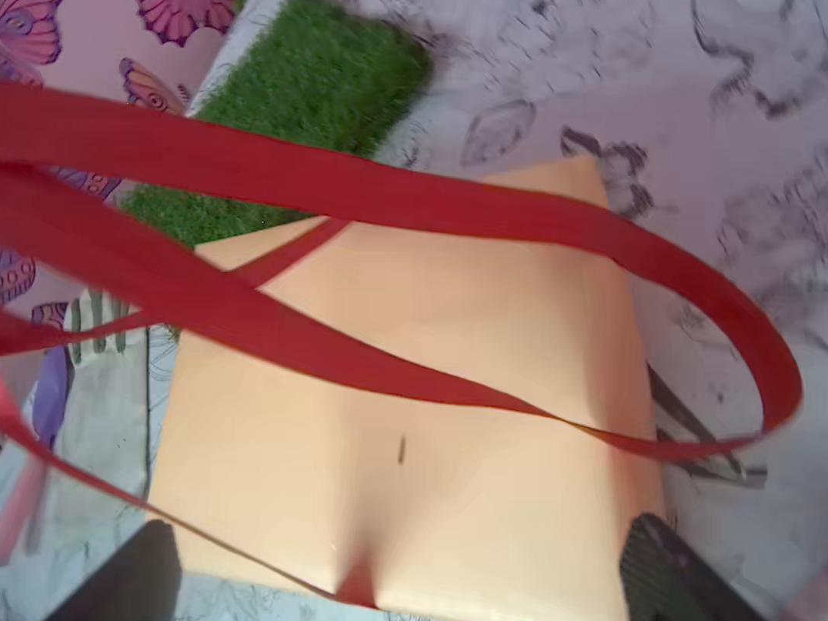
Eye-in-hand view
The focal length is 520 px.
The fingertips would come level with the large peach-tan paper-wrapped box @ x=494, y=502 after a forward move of 6.8 cm.
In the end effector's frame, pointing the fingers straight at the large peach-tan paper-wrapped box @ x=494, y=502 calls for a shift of 3.4 cm to the right and 7.0 cm down.
